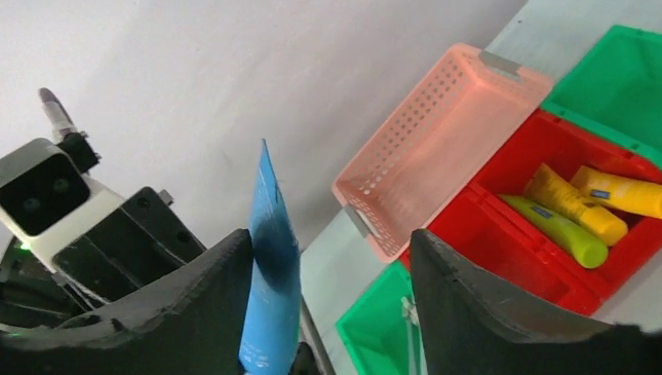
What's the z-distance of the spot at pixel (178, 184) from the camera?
approx. 71.2 cm
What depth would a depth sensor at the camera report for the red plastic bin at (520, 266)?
approx. 50.9 cm
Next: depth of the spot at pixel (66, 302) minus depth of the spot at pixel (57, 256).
approx. 7.2 cm
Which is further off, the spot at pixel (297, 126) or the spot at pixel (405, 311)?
the spot at pixel (297, 126)
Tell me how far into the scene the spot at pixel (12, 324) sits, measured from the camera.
approx. 29.5 cm
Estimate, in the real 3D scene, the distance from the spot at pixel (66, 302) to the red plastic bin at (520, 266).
approx. 45.3 cm
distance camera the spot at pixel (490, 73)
approx. 62.7 cm
